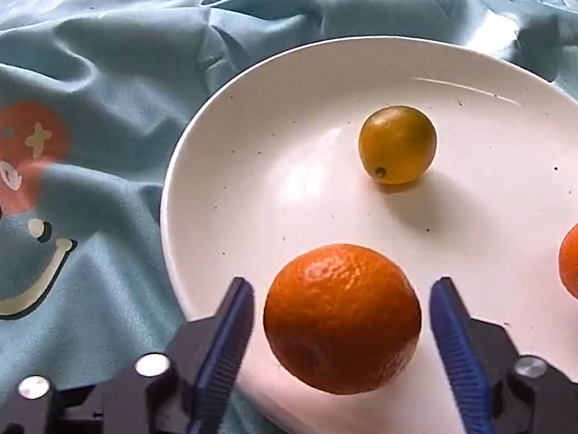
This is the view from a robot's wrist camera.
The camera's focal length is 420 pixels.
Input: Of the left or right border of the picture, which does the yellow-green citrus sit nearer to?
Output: right
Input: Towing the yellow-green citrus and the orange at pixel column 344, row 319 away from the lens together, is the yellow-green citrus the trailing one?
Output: no
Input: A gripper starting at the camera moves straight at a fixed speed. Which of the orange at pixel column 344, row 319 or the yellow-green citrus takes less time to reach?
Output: the orange
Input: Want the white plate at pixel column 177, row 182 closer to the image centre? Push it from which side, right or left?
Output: left
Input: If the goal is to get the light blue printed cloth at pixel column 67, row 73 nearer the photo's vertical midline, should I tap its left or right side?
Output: left
